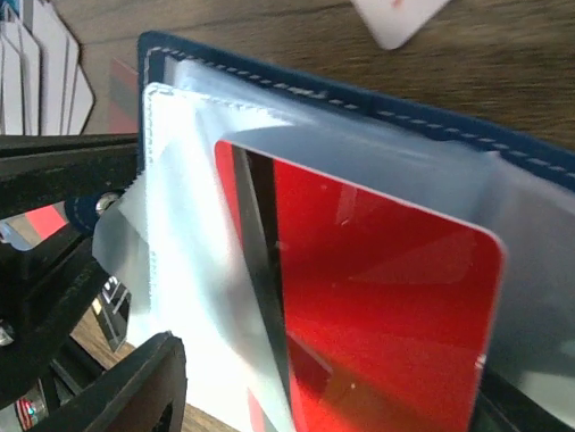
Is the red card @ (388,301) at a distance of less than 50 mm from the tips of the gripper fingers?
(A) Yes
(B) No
A

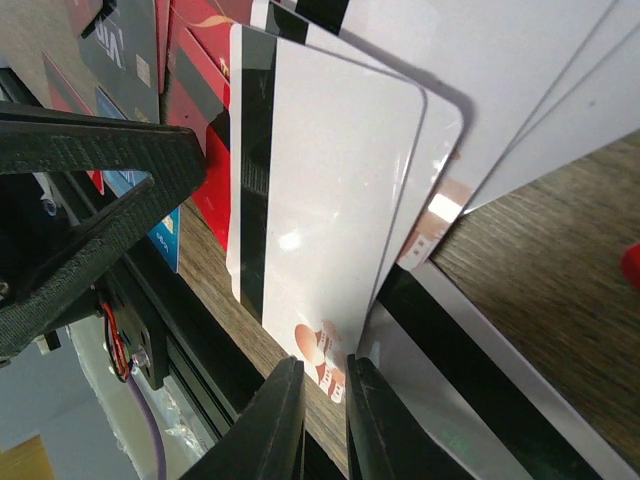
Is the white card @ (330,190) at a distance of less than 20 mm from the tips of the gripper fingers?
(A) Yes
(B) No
B

